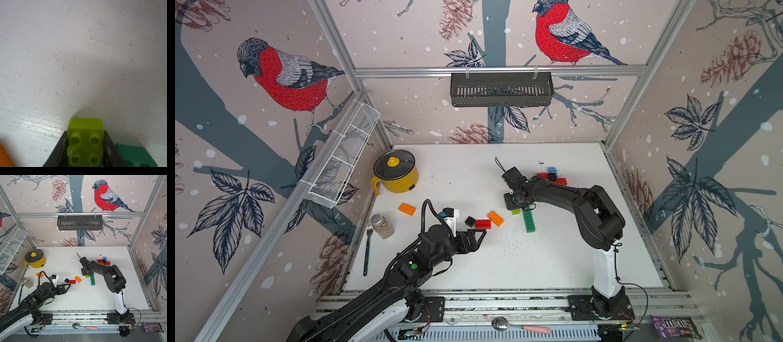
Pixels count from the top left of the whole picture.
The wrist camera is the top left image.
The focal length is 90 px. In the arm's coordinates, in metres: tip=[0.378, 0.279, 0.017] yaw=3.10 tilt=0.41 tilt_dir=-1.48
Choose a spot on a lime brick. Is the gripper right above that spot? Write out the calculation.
Lime brick: pixel (85, 142)
Spot straight below the gripper: (85, 136)
Offset right in the picture ≈ 0.001 m
Offset up in the picture ≈ 0.005 m (measured in the arm's xy plane; from this camera angle, the point appears below the landing spot)
Picture right, in the arm's axes = (cos(yaw), sin(yaw)) = (cos(3.10), sin(3.10)) = (-0.999, 0.042)
Picture up, in the arm's axes = (-sin(yaw), cos(yaw)) = (-0.042, -0.999)
Move = offset right * picture right + offset up * picture up = 0.001 * (-0.999, 0.042) + 0.005 * (-0.042, -0.999) = (-0.001, -0.005) m
Goal = tip + move = (0.378, 0.279) + (-0.001, -0.005) = (0.377, 0.274) m
Length of the move = sqrt((-0.001)^2 + (-0.005)^2) = 0.005 m
Lined up (within 0.02 m)? 0.005 < 0.02, so yes
